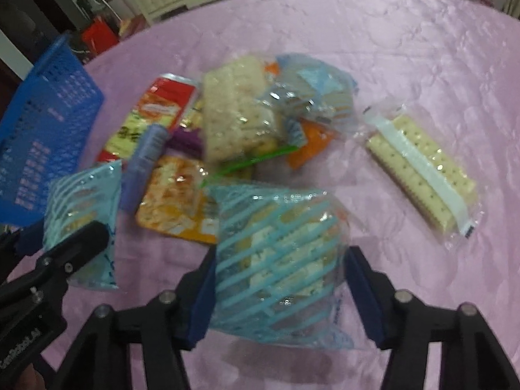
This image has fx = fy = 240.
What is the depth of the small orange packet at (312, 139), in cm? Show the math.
Real size ~ 2.7 cm
Endpoints: (304, 163), (318, 124)
Size in the image = sqrt((318 - 304)**2 + (163 - 124)**2) = 41 px
Distance from the camera = focal length * real size / size in the image = 240 * 2.7 / 41 = 15.8 cm
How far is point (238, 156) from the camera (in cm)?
14.7
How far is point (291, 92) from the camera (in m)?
0.137
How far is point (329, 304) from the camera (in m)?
0.083
